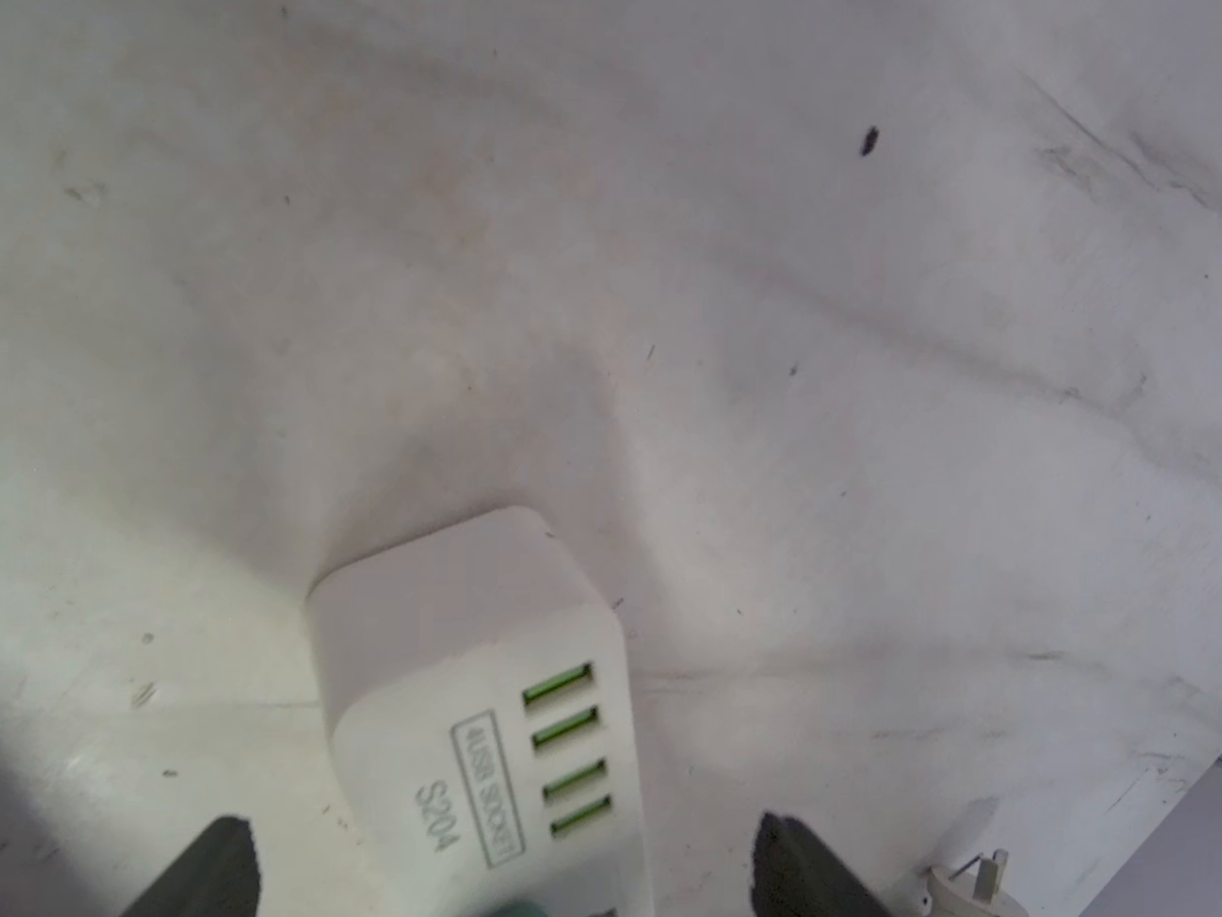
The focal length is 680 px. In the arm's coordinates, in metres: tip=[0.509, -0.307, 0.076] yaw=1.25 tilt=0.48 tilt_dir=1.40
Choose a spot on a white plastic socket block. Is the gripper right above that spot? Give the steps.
White plastic socket block: at (466, 634)
Spot straight below the gripper: (468, 763)
Gap right in the picture ≈ 0.003 m
Gap up in the picture ≈ 0.021 m
Picture right, in the arm's axes = (cos(yaw), sin(yaw)) = (cos(1.25), sin(1.25)) = (0.315, 0.949)
Picture up, in the arm's axes = (-sin(yaw), cos(yaw)) = (-0.949, 0.315)
Move = gap right × picture right + gap up × picture up = 0.003 × (0.315, 0.949) + 0.021 × (-0.949, 0.315) = (-0.019, 0.009) m
Goal = tip + move = (0.509, -0.307) + (-0.019, 0.009) = (0.490, -0.298) m
Length of the move = √((-0.019)² + 0.009²) = 0.021 m
Lined up (within 0.02 m)? 0.021 ≥ 0.02, so no
